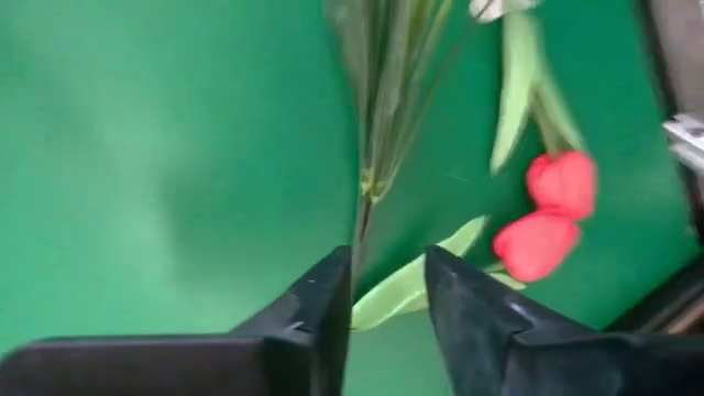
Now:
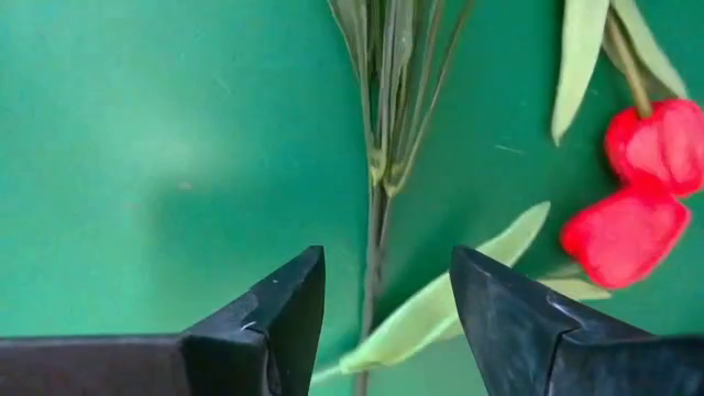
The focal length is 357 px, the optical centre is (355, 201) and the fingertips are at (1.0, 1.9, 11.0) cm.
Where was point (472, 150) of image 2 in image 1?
[434, 175]
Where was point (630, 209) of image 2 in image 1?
[540, 225]
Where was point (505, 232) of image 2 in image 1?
[454, 236]
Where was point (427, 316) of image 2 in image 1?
[396, 292]
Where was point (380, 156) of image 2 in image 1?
[369, 174]
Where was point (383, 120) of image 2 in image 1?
[374, 148]
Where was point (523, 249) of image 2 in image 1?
[465, 248]
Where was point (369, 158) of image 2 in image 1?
[361, 175]
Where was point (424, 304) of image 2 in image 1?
[394, 283]
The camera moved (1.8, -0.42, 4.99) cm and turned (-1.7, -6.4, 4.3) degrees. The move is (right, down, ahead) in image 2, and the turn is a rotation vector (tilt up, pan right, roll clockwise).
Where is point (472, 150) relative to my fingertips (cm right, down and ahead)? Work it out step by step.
Match in image 1: (434, 175)
Lens distortion: small
Without the rotation = (434, 175) rotated by (1.7, 6.4, -4.3) degrees = (475, 156)
Disparity in y = 156 - 150 = 6 px, too small to triangulate
Depth ≈ 15.1 cm
Right of the camera = (x - centre x) × depth / focal length = (472 - 355) × 15.1 / 357 = 4.9 cm
Down from the camera = (y - centre y) × depth / focal length = (150 - 201) × 15.1 / 357 = -2.2 cm
Offset = (right, down, depth) - fingertips = (4.9, -2.2, 15.1) - (1.0, 1.9, 11.0) = (3.9, -4.1, 4.1) cm
Between the fingers? no
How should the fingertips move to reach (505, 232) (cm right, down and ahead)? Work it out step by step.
Match in image 1: (454, 236)
Lens distortion: small
Without the rotation = (454, 236) rotated by (1.7, 6.4, -4.3) degrees = (500, 217)
Disparity in y = 217 - 232 = -15 px
Pixels from centre = 217 - 201 = 16 px
Depth = (focal length × move down - pixels from centre × move ahead) / disparity = (357 × (-0.42) - 16 × 4.99) / (-15) = (-149.94 - 79.84) / (-15) = -229.78 / (-15) = 15.3 cm
Right of the camera = (x - centre x) × depth / focal length = (505 - 355) × 15.3 / 357 = 6.4 cm
Down from the camera = (y - centre y) × depth / focal length = (232 - 201) × 15.3 / 357 = 1.3 cm
Offset = (right, down, depth) - fingertips = (6.4, 1.3, 15.3) - (1.0, 1.9, 11.0) = (5.4, -0.6, 4.3) cm
Between the fingers? no
